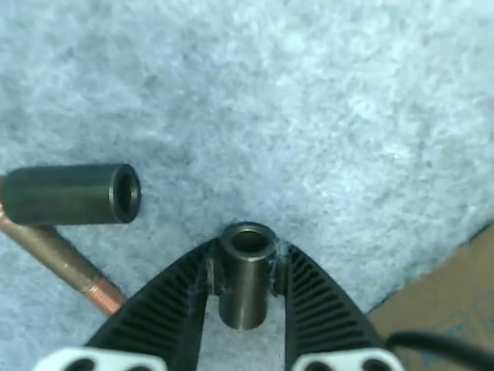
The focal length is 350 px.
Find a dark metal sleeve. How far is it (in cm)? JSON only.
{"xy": [247, 283], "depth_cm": 10.8}
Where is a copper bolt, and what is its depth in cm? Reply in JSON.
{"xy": [65, 262], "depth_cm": 11.9}
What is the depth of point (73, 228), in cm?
12.2
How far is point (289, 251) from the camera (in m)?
0.115
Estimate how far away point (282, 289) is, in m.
0.111
